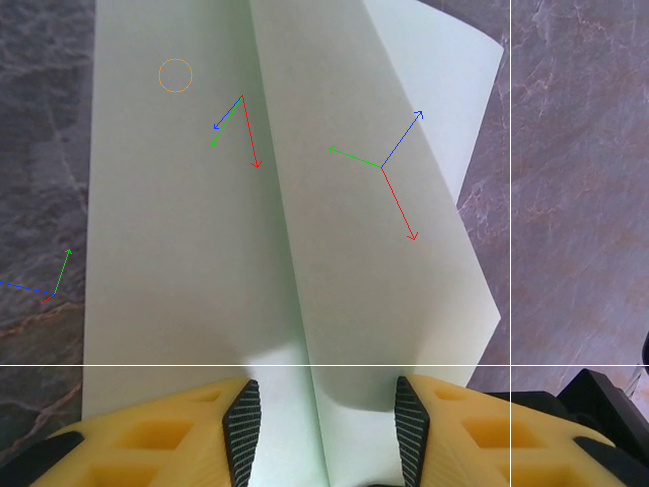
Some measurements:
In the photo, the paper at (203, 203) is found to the left of the gripper.
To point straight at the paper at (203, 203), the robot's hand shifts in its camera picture up.
